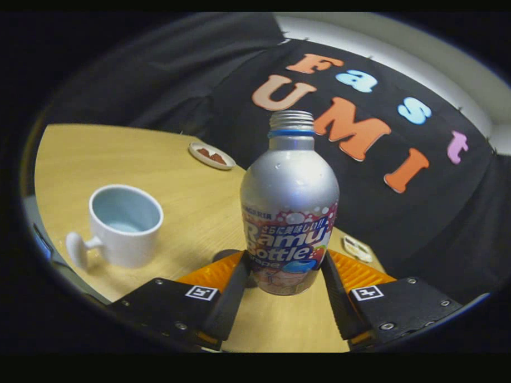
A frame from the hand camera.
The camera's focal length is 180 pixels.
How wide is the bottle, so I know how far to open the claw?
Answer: 56 mm
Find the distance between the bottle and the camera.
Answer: 92 mm
